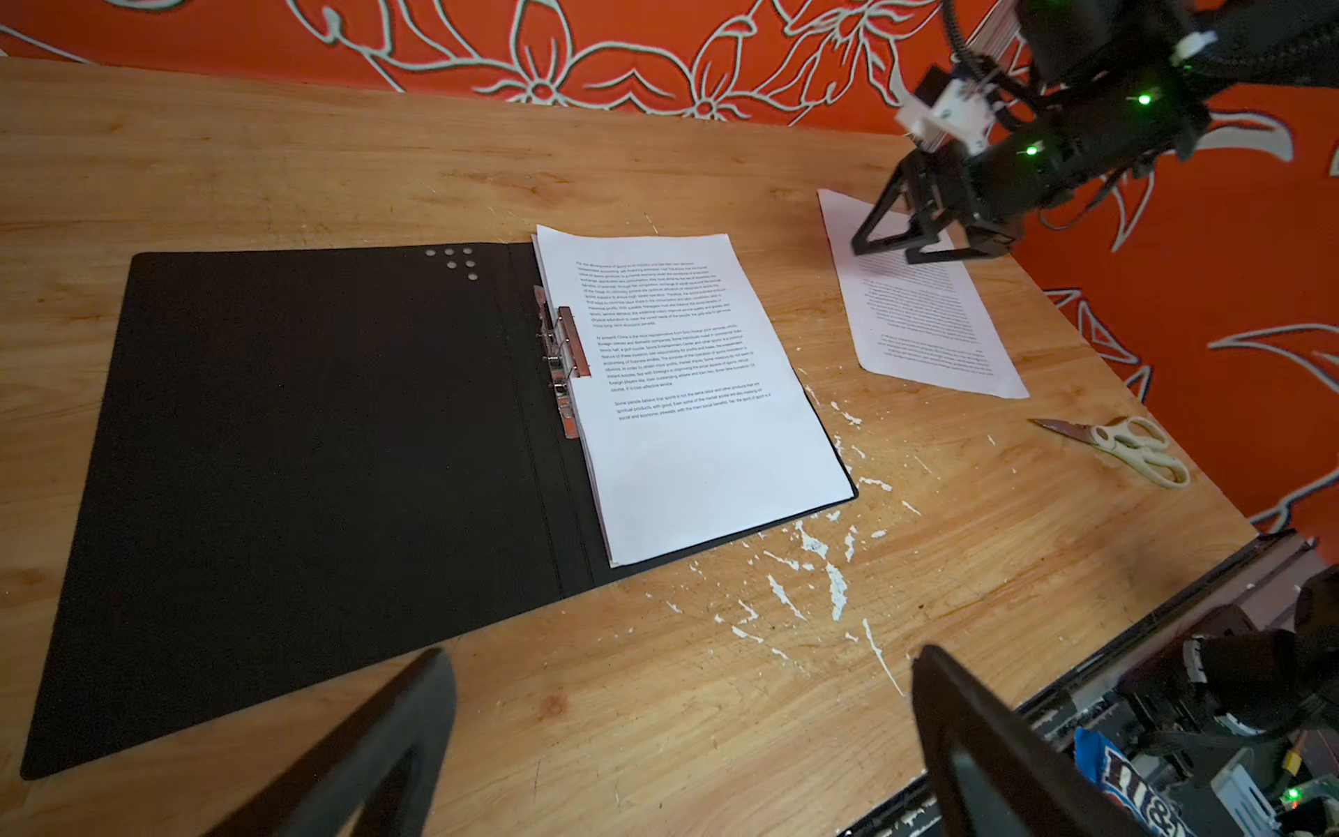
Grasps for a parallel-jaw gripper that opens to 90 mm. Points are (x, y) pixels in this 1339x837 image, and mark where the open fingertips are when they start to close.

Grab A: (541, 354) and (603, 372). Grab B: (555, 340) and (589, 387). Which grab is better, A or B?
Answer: A

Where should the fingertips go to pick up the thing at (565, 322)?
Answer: [[550, 370], [595, 365]]

